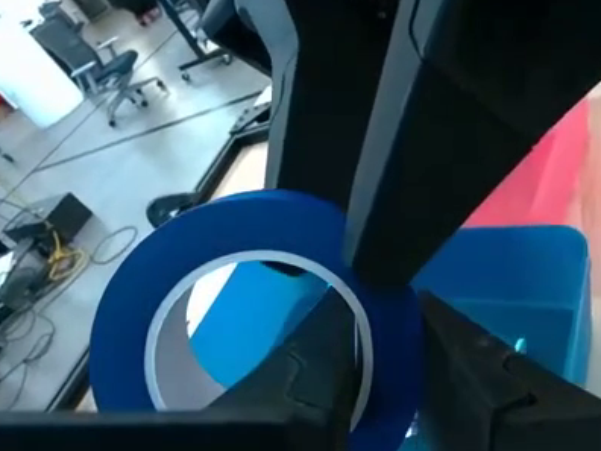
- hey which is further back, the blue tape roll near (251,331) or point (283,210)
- the blue tape roll near (251,331)
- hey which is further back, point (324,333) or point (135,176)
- point (135,176)
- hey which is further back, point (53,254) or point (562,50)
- point (53,254)
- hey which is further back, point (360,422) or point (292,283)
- point (292,283)
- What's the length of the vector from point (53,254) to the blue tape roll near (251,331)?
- 356.5 cm
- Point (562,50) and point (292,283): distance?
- 36.8 cm
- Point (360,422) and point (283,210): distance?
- 4.2 cm
